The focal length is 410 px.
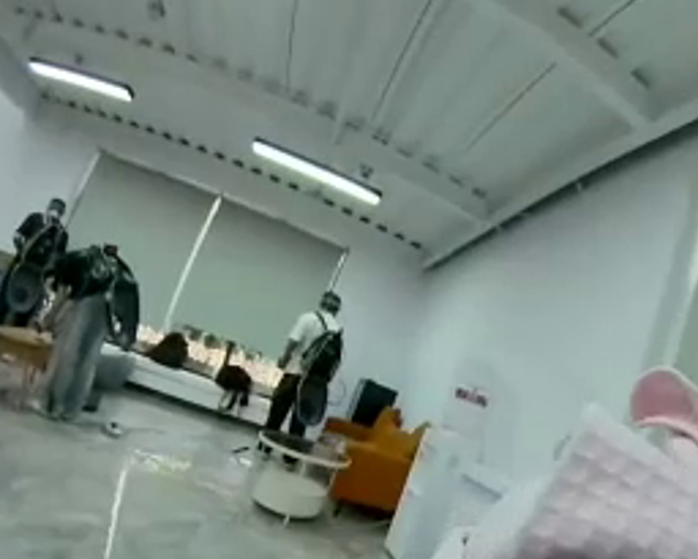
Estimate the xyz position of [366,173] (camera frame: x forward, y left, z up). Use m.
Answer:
(4.290, -0.150, 1.039)

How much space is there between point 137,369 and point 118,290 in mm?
2406

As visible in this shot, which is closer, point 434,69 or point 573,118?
point 573,118

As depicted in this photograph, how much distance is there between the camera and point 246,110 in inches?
146.42

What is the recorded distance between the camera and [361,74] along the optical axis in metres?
3.046

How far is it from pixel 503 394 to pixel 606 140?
1.747 metres

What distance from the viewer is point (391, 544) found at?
7.176 ft

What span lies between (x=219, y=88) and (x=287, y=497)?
324.0cm

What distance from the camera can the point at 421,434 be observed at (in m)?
3.104

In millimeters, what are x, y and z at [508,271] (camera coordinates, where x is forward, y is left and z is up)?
(3136, -1213, 110)

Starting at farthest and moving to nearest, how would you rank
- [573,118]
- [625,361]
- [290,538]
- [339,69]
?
1. [339,69]
2. [573,118]
3. [290,538]
4. [625,361]

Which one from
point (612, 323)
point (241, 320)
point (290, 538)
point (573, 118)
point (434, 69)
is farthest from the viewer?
point (241, 320)

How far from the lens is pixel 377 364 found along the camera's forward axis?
496.2 centimetres

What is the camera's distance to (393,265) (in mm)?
5254

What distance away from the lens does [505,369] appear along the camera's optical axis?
8.036 feet

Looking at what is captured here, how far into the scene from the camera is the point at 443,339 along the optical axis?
3.918 m

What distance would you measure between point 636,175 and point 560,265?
2.322 feet

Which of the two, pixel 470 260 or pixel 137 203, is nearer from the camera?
pixel 470 260

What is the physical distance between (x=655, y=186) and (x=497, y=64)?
1146mm

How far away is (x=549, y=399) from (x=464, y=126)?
2.077 m

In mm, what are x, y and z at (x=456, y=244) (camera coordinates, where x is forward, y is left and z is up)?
(4401, -1101, 404)

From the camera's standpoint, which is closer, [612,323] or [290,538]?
[612,323]

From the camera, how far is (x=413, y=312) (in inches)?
203.01
